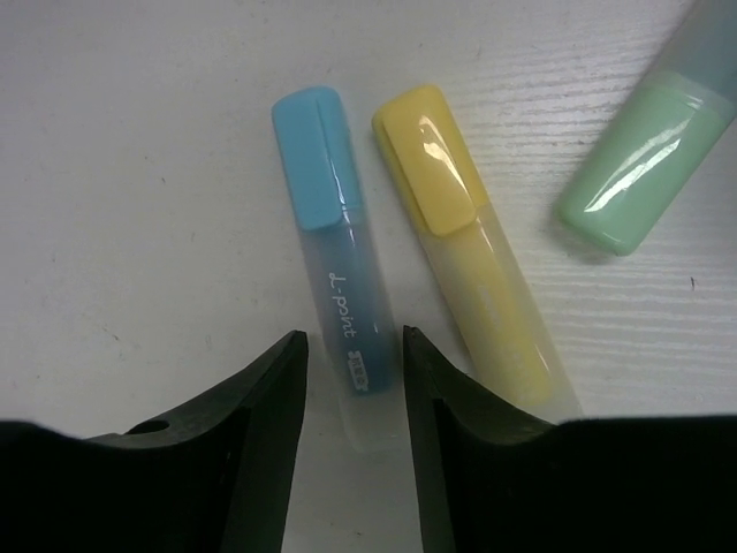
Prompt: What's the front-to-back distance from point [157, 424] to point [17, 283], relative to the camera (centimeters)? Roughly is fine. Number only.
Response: 12

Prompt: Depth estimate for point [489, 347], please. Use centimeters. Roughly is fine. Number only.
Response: 13

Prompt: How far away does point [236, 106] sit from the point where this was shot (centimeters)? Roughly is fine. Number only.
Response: 16

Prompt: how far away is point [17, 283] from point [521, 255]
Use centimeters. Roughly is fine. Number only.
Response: 21

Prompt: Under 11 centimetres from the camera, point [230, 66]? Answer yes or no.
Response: No.

